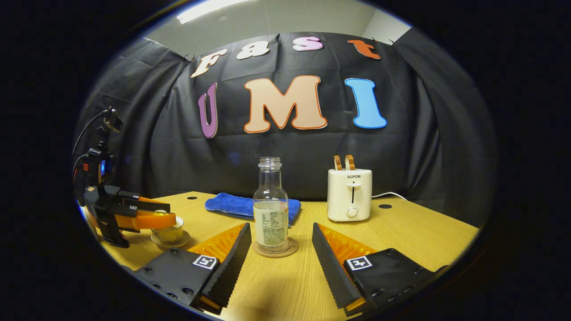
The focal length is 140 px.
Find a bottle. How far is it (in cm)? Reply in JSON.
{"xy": [270, 196], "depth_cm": 21.9}
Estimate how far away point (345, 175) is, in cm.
34.7
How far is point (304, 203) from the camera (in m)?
0.580
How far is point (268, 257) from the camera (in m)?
0.207
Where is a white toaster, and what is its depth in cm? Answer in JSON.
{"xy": [349, 183], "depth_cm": 34.1}
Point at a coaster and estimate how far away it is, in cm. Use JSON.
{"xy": [292, 246], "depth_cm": 24.2}
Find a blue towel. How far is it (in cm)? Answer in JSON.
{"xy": [226, 204], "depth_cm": 43.2}
